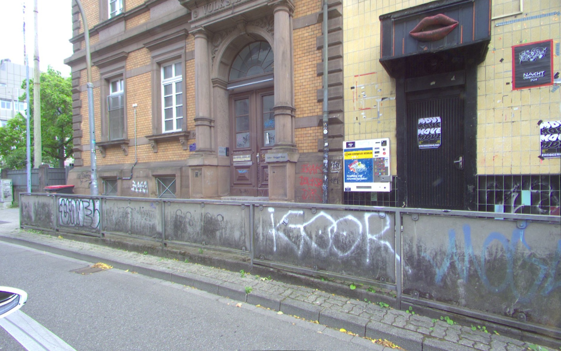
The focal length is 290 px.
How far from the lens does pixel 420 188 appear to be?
5.96 m

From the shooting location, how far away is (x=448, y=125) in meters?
5.69

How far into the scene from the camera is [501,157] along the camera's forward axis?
5177 mm

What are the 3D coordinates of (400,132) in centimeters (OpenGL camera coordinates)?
(249, 97, -597)

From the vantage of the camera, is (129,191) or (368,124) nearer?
(368,124)

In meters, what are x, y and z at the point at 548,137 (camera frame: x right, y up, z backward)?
(4.53, 0.70, -4.86)

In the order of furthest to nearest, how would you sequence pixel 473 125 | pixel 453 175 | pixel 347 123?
pixel 347 123 → pixel 453 175 → pixel 473 125

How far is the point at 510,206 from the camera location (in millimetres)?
5021

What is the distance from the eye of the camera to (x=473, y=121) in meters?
5.36

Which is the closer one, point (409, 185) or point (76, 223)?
point (409, 185)

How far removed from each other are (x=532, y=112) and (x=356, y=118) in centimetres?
302

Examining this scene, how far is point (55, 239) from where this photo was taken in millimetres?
6980

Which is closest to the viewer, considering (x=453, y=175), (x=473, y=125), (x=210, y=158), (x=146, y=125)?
(x=473, y=125)

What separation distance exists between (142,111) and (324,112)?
6866 mm

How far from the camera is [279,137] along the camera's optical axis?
686cm

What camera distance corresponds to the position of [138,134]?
10.1 metres

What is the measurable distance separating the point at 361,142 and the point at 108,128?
995 centimetres

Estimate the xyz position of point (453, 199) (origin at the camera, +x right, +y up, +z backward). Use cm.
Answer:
(343, -36, -569)

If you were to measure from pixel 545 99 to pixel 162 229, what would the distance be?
7.04 m

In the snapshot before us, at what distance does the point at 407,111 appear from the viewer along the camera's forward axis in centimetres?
600

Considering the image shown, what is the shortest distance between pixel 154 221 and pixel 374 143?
4.53 metres

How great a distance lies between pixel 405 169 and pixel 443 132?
39.5 inches

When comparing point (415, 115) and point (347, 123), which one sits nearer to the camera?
point (415, 115)
